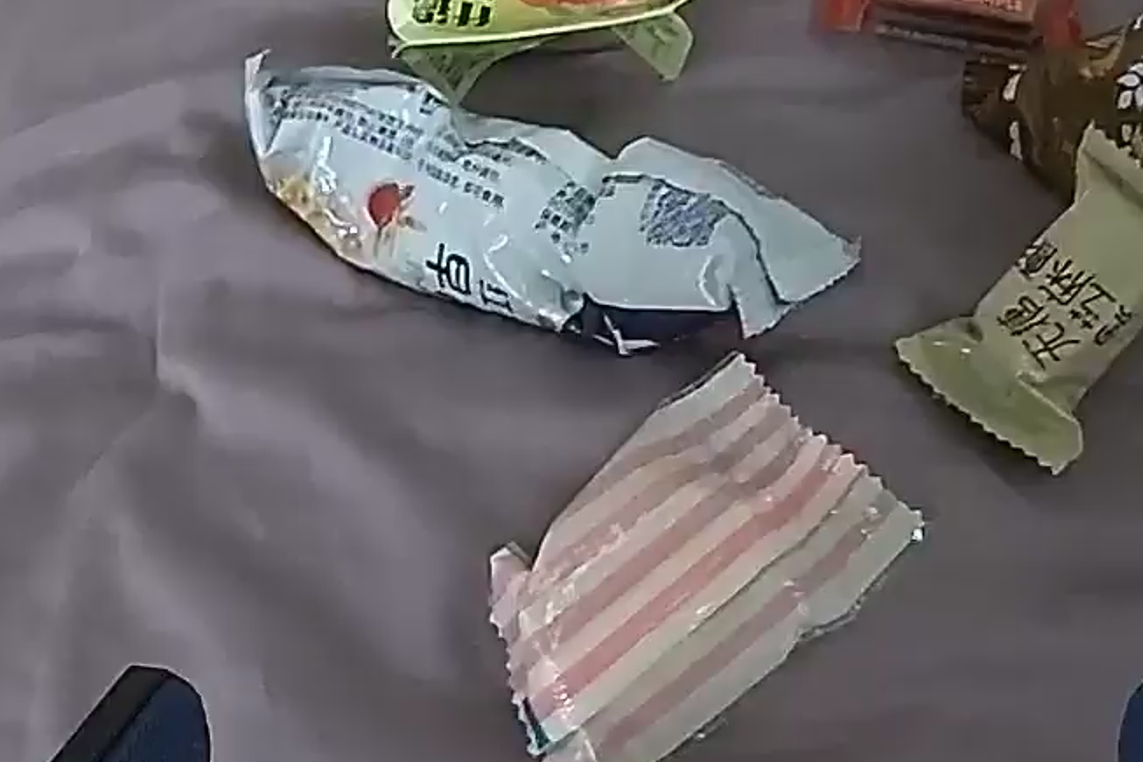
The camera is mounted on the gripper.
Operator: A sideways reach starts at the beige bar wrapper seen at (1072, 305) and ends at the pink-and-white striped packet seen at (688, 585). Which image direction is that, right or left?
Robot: Left.
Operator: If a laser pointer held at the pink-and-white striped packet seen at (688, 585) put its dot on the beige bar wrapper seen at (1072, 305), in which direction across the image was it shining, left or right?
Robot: Right.
